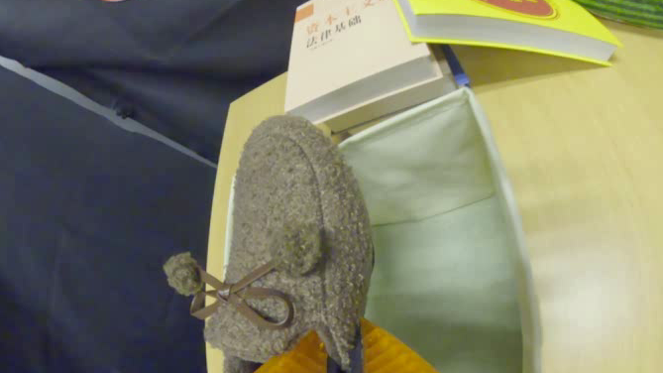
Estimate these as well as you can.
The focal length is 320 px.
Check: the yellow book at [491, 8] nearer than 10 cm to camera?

No.

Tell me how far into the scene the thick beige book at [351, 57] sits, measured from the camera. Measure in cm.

31.4 cm or so.

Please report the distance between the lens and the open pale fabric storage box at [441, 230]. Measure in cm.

I'd estimate 30.4 cm.

